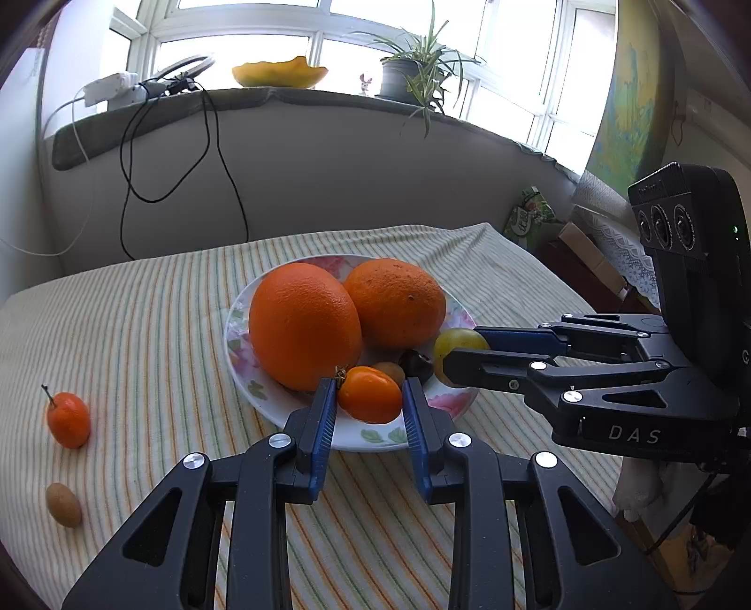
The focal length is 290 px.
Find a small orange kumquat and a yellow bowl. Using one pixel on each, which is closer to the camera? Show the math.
Small orange kumquat: pixel (371, 394), depth: about 11.1 cm
Yellow bowl: pixel (279, 73), depth: about 34.7 cm
Compare the depths: 11.1 < 34.7
Closer: small orange kumquat
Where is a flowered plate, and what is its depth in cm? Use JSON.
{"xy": [237, 329], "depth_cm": 17.1}
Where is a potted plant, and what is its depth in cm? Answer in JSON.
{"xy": [413, 71], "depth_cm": 39.3}
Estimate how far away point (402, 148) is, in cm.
52.0
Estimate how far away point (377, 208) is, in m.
0.59
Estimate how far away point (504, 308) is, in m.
0.30
